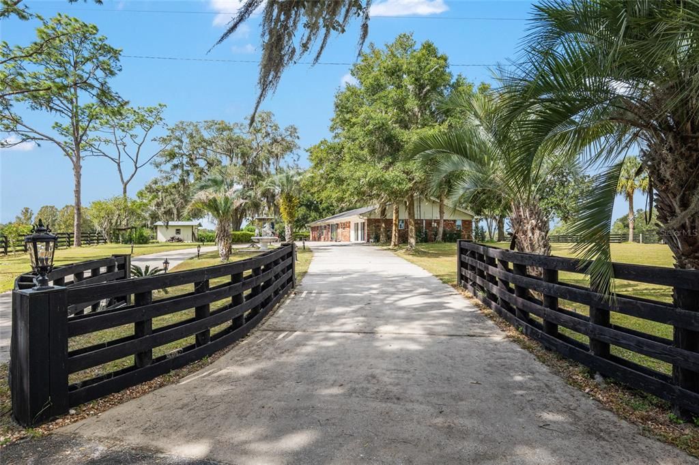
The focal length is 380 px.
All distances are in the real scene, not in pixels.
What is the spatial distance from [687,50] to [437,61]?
53.5 feet

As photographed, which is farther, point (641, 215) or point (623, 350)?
point (641, 215)

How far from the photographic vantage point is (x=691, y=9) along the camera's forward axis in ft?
9.38

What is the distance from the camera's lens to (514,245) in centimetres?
884

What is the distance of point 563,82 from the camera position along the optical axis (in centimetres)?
332

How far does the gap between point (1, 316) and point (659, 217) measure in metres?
9.08

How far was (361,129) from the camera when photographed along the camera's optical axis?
17.6 meters

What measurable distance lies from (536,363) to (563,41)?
306 centimetres

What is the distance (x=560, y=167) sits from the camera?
809cm

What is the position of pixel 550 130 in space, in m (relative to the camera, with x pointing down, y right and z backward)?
(-0.95, 1.87, -3.51)

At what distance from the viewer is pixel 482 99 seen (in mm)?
7508

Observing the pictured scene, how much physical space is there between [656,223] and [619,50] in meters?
1.99

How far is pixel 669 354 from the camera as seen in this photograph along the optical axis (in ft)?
8.38

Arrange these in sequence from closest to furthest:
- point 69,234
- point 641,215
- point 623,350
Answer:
point 623,350 → point 69,234 → point 641,215

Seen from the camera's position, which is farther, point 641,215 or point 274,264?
point 641,215

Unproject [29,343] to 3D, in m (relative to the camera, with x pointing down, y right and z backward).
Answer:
(0.72, -2.07, -2.45)

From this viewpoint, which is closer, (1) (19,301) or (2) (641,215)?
(1) (19,301)

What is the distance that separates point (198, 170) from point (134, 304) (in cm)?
4493

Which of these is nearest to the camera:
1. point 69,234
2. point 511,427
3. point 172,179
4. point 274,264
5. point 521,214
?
point 511,427

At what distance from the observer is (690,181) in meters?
3.41

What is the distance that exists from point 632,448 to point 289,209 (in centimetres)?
2208

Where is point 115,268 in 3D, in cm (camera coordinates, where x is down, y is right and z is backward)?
(64, -407, -659)

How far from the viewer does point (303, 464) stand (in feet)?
6.87
